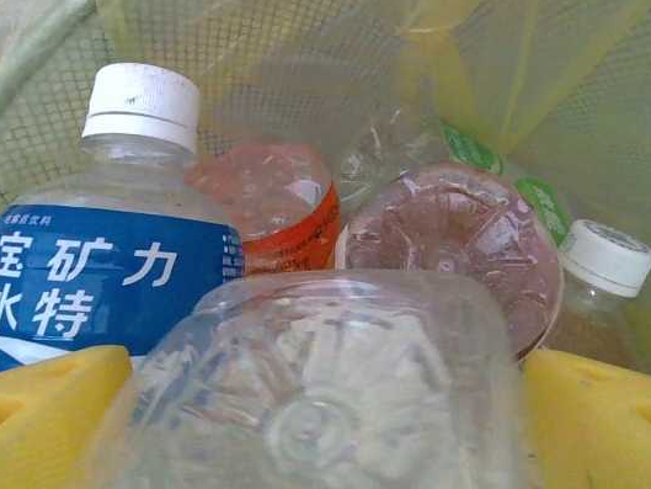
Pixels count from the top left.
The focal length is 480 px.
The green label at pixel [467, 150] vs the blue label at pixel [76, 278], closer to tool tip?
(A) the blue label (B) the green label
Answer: A
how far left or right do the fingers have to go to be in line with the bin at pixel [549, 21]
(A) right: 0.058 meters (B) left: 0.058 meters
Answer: A
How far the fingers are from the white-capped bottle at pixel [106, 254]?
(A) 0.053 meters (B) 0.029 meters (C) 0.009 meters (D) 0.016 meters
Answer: A
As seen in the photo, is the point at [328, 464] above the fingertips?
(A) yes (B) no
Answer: B
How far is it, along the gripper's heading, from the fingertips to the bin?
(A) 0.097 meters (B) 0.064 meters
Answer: B
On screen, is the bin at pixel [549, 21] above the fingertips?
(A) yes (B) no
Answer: A
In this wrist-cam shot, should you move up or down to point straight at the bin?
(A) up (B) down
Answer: A
